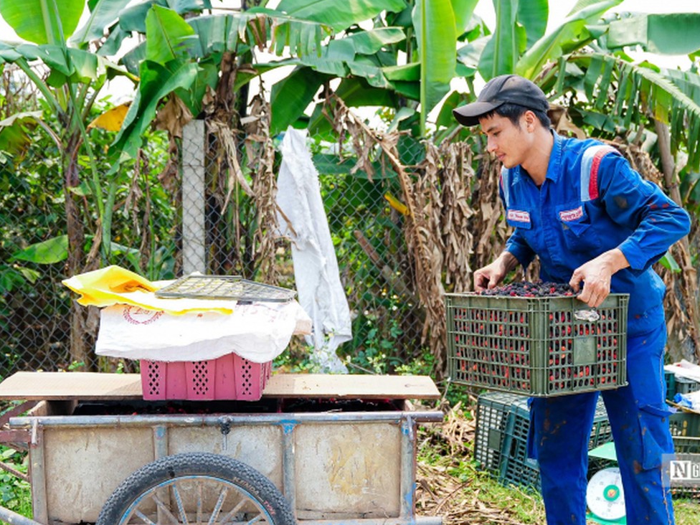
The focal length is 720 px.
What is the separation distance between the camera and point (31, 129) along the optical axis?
20.3ft

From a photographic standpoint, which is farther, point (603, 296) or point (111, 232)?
point (111, 232)

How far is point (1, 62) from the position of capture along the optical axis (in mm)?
5022

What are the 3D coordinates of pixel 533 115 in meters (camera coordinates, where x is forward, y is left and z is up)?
(2.98, -0.76, 0.61)

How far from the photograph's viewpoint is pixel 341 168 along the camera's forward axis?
6189 millimetres

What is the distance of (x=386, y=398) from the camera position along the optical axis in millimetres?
3397

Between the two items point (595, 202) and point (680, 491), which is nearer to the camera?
point (595, 202)

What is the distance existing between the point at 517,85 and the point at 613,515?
2751mm

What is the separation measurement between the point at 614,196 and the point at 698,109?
3.60m

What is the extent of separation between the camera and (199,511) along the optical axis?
2949 mm

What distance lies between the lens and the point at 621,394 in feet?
9.67

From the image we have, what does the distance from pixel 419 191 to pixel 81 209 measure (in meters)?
2.70

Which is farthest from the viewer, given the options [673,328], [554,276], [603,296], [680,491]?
[673,328]

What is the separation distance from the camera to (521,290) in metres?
2.88

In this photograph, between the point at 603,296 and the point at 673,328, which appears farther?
the point at 673,328

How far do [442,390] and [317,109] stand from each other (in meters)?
2.75

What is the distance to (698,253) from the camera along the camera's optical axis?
7.26 meters

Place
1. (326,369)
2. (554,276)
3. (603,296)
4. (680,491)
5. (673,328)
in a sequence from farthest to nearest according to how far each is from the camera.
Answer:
1. (673,328)
2. (326,369)
3. (680,491)
4. (554,276)
5. (603,296)

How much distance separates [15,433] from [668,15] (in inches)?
240

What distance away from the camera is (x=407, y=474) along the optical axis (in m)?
3.06

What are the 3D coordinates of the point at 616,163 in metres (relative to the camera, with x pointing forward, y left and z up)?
(2.87, -1.07, 0.40)

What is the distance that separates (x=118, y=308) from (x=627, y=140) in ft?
16.9

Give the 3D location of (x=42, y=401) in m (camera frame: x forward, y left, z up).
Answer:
(3.35, 1.40, -0.63)
